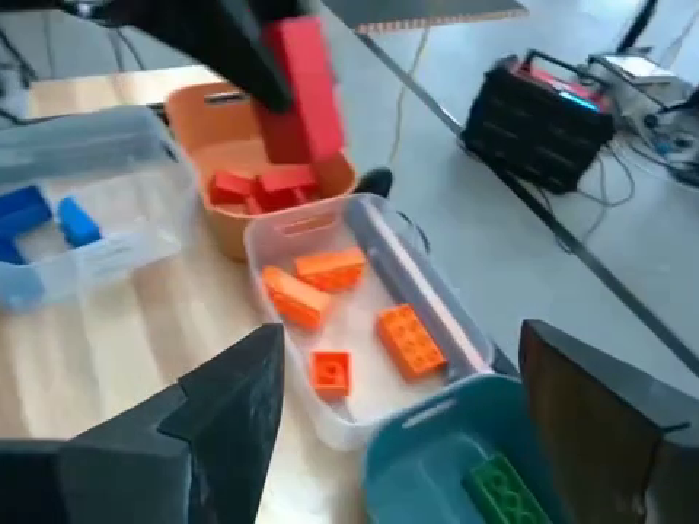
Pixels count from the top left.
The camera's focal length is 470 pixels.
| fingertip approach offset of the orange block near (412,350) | 26 cm |
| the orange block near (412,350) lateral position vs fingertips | right 4 cm |
